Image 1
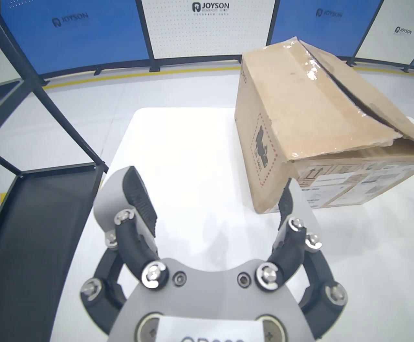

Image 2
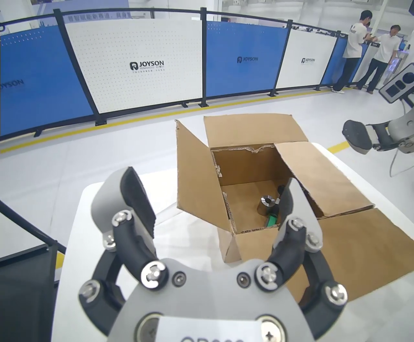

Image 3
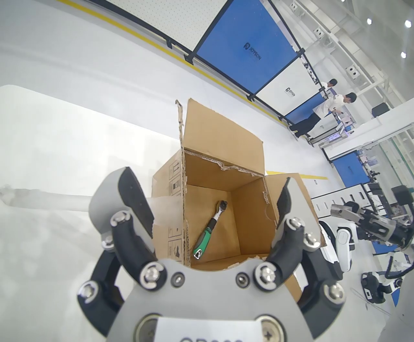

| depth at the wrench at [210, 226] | 452 millimetres. |
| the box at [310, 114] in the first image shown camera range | 190 millimetres. |
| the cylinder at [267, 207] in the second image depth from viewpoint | 414 millimetres. |
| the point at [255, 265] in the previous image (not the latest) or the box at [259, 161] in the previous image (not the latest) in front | The point at [255, 265] in the previous image (not the latest). |
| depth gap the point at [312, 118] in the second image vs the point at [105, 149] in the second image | 684 millimetres. |
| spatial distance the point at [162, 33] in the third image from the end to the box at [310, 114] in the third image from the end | 2288 millimetres. |
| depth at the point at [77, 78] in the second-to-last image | 1615 millimetres. |
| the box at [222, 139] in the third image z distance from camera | 405 millimetres. |
